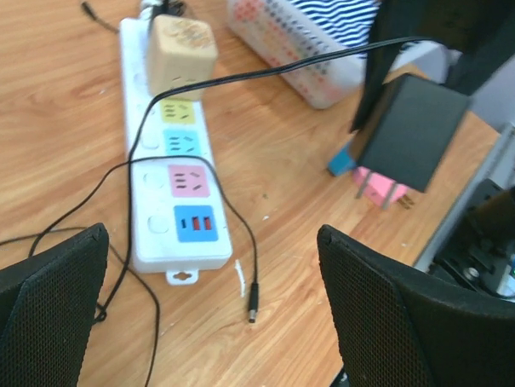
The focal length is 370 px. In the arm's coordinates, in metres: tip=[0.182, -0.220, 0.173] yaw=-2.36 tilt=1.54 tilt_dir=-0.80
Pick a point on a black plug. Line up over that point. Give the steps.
Black plug: pixel (400, 143)
Going straight down, the gripper lands at: (151, 339)
Offset right in the picture ≈ 0.071 m
Offset up in the picture ≈ 0.034 m
Picture right, in the arm's axes = (cos(yaw), sin(yaw)) = (cos(-2.36), sin(-2.36)) = (-0.710, -0.704)
Picture up, in the arm's axes = (-sin(yaw), cos(yaw)) = (0.704, -0.710)
Move = offset right · picture right + offset up · picture up = 0.071 · (-0.710, -0.704) + 0.034 · (0.704, -0.710) = (-0.026, -0.074) m
New position = tip + move = (0.182, -0.220) + (-0.026, -0.074) = (0.156, -0.294) m
Distance to move = √((-0.026)² + (-0.074)²) = 0.078 m
Lined up already (within 0.02 m)? 0.078 ≥ 0.02, so no
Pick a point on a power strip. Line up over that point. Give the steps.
Power strip: pixel (180, 229)
Going straight down, the gripper lands at: (151, 339)
Offset right in the picture ≈ 0.010 m
Offset up in the picture ≈ 0.076 m
Picture right, in the arm's axes = (cos(yaw), sin(yaw)) = (cos(-2.36), sin(-2.36)) = (-0.710, -0.704)
Picture up, in the arm's axes = (-sin(yaw), cos(yaw)) = (0.704, -0.710)
Move = offset right · picture right + offset up · picture up = 0.010 · (-0.710, -0.704) + 0.076 · (0.704, -0.710) = (0.046, -0.061) m
New position = tip + move = (0.182, -0.220) + (0.046, -0.061) = (0.228, -0.281) m
Distance to move = √(0.046² + (-0.061)²) = 0.076 m
Lined up already (within 0.02 m)? 0.076 ≥ 0.02, so no
